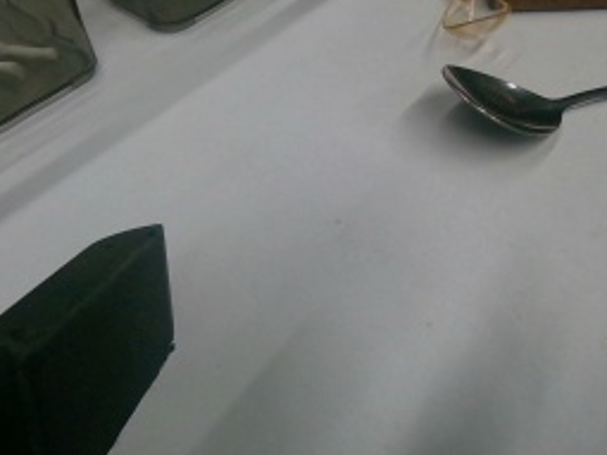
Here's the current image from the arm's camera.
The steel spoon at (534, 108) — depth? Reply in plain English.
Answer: Around 167 millimeters.
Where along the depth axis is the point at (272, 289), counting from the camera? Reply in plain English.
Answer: Approximately 140 millimeters.
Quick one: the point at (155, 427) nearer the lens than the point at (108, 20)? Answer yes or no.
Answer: Yes
